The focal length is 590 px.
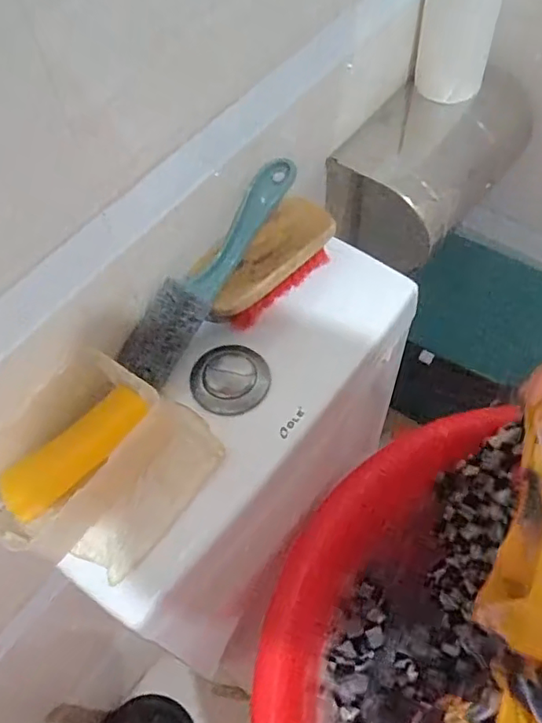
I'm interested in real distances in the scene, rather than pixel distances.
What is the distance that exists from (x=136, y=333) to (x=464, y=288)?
1.288 ft

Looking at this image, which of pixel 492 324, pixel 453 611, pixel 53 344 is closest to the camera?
pixel 53 344

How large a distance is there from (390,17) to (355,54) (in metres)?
0.043

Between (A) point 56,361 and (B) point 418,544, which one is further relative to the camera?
(B) point 418,544

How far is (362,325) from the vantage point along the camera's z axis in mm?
484

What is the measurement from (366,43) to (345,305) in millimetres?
267

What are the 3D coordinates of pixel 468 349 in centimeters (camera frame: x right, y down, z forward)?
(23.2, -1.4, 69.5)

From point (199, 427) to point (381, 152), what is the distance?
321 mm

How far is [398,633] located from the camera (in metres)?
0.549

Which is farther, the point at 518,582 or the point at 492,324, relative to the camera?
the point at 492,324

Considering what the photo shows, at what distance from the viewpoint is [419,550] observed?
0.593m

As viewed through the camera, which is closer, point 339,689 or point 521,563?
point 521,563

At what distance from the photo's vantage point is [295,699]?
0.490 metres

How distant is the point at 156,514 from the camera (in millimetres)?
393

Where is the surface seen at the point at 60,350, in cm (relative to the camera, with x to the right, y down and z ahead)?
(-14.0, -0.7, 39.5)

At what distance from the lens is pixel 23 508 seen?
35.3cm

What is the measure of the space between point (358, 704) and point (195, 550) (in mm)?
260

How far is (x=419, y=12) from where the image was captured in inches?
21.67

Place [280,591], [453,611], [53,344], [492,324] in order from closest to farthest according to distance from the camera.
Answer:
[53,344], [280,591], [453,611], [492,324]

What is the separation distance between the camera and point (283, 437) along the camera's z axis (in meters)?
0.423

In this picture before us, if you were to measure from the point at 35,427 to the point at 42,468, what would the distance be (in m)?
0.051

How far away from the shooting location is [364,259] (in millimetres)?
510

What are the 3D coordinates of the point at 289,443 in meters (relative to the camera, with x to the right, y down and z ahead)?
(0.013, 0.059, 0.422)
